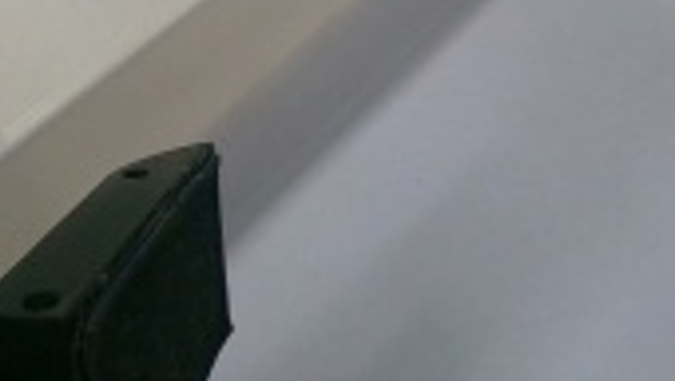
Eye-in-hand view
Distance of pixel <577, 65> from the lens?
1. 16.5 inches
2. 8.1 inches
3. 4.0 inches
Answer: 2. 8.1 inches
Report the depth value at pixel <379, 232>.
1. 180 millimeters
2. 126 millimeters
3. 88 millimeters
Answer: 1. 180 millimeters
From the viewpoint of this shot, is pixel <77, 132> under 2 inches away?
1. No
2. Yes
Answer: 1. No
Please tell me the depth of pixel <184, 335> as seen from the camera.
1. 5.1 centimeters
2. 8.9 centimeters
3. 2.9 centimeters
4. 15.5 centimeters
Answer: 2. 8.9 centimeters
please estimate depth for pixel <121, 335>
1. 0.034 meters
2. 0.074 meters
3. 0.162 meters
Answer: 2. 0.074 meters
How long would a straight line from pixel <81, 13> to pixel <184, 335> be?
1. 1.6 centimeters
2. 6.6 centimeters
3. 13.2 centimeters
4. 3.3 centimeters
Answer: 3. 13.2 centimeters
